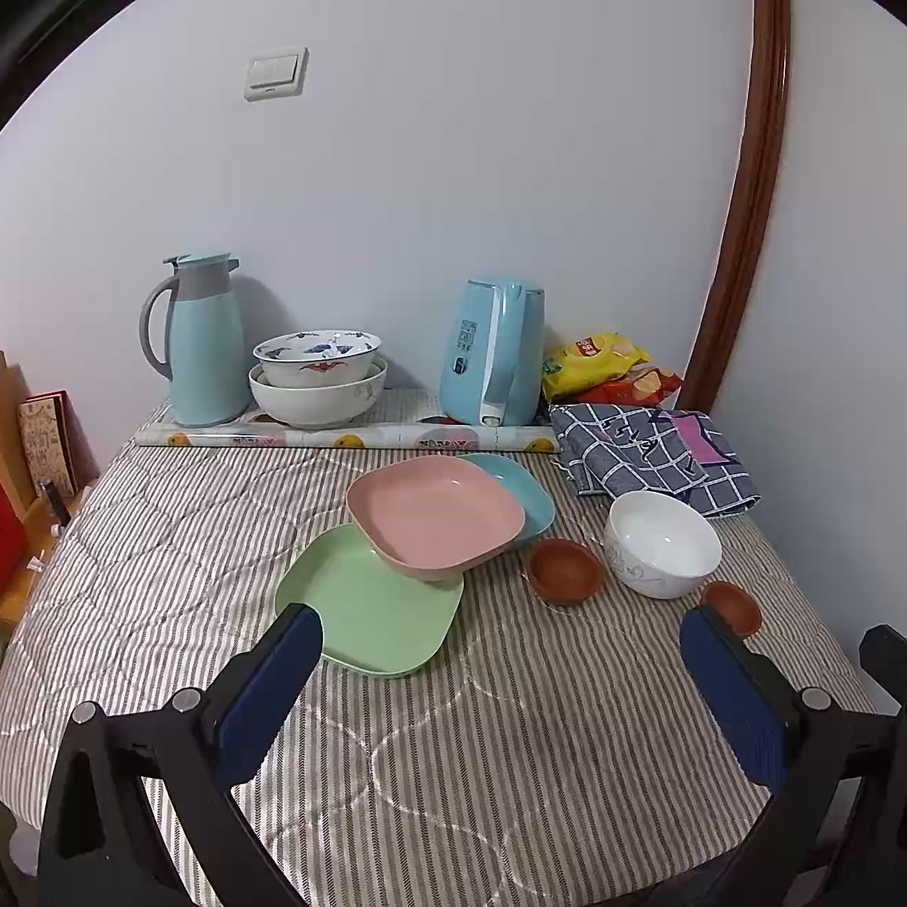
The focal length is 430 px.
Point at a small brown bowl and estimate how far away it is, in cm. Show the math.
Position in the image: (566, 569)
Edge pixels: (526, 572), (605, 572)
Apparent size = 605 − 526 = 79 px
True size ≈ 7.3 cm
Depth = focal length × true size ÷ apparent size = 430 × 7.3 ÷ 79 = 39.7 cm
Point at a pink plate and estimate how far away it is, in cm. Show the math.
Position in the image: (437, 513)
Edge pixels: (368, 539), (506, 487)
Apparent size = √((506 − 368)² + (539 − 487)²) = 147 px
True size ≈ 13.7 cm
Depth = focal length × true size ÷ apparent size = 430 × 13.7 ÷ 147 = 40.1 cm
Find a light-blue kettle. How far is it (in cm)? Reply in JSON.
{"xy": [492, 353], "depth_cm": 52.1}
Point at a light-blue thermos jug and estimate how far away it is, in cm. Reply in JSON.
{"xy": [203, 342], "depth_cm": 44.3}
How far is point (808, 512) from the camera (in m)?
0.549
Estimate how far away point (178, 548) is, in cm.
34.0
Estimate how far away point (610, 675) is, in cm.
32.1
